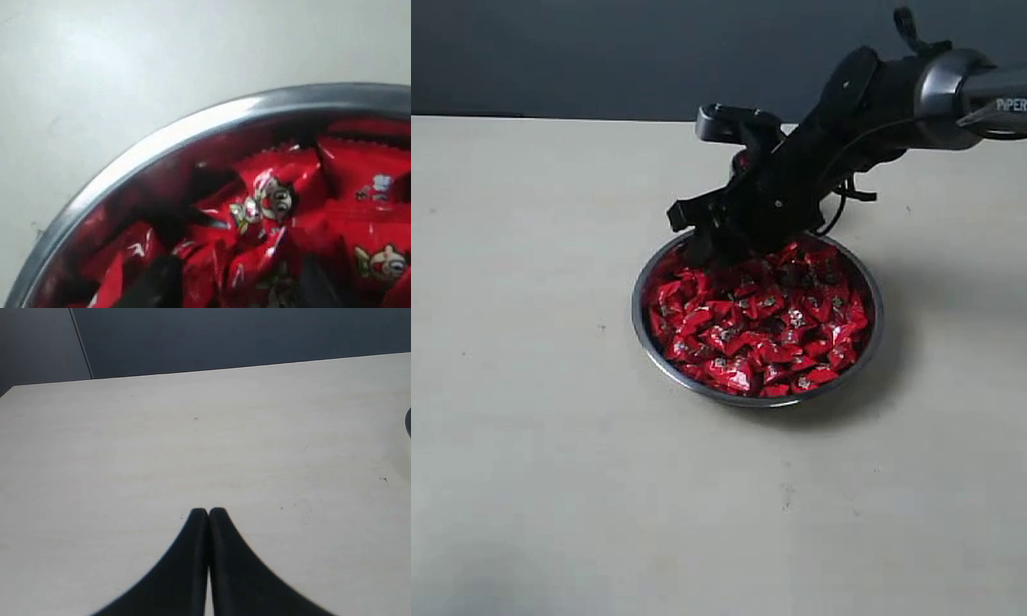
The red candies at pixel (360, 239) is positioned to the gripper's right.
